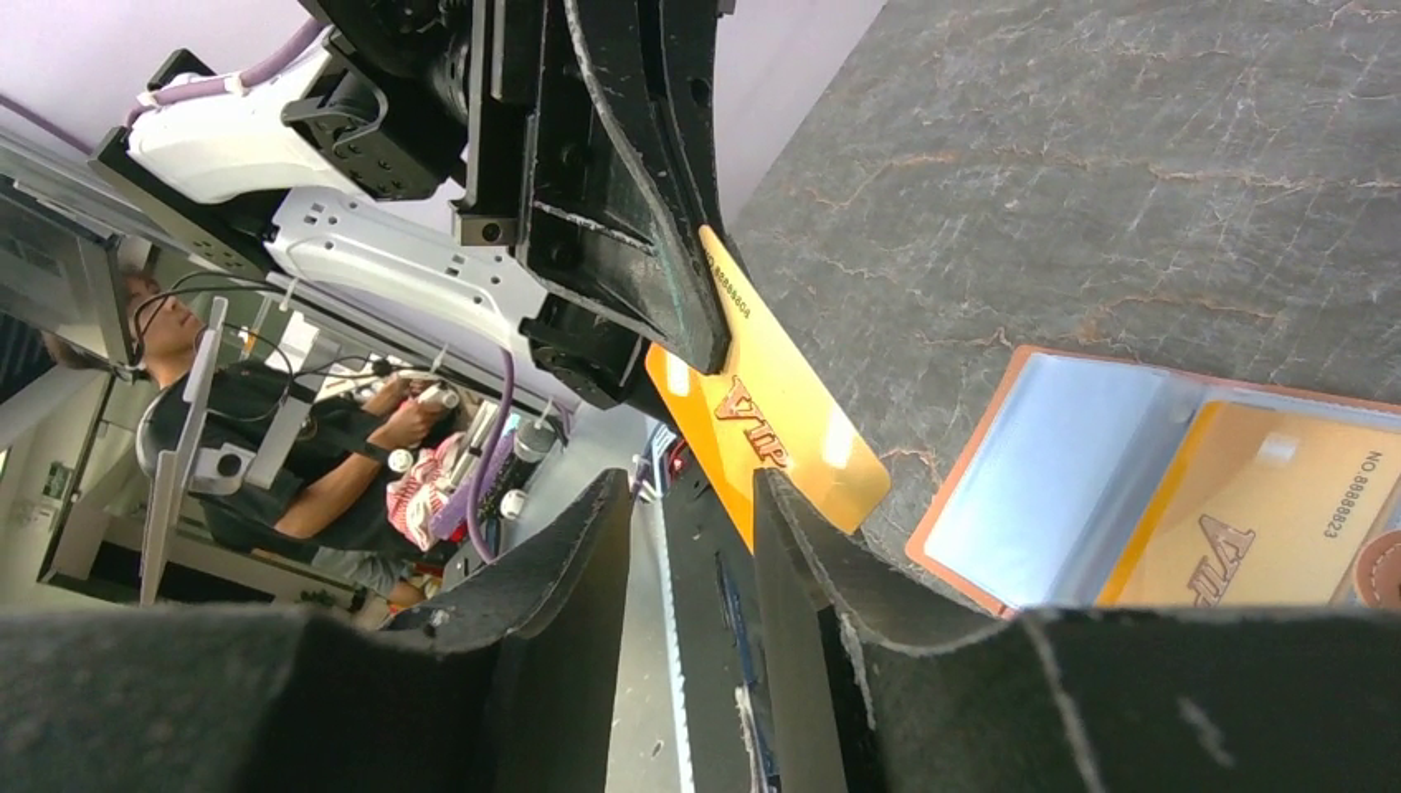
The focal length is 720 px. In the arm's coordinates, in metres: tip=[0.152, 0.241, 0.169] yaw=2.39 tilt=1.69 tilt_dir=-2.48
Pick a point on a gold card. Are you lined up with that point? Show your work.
Gold card: pixel (760, 420)
Where the gripper would land if lowered vertically: (1130, 704)
Gap right in the picture ≈ 0.004 m
Gap up in the picture ≈ 0.027 m
Picture right, in the arm's axes = (cos(yaw), sin(yaw)) = (cos(2.39), sin(2.39)) = (-0.731, 0.683)
Picture up, in the arm's axes = (-sin(yaw), cos(yaw)) = (-0.683, -0.731)
Move = gap right × picture right + gap up × picture up = 0.004 × (-0.731, 0.683) + 0.027 × (-0.683, -0.731) = (-0.021, -0.017) m
Goal = tip + move = (0.152, 0.241) + (-0.021, -0.017) = (0.131, 0.224) m
Length of the move = √((-0.021)² + (-0.017)²) = 0.027 m
Lined up (within 0.02 m)? 0.027 ≥ 0.02, so no
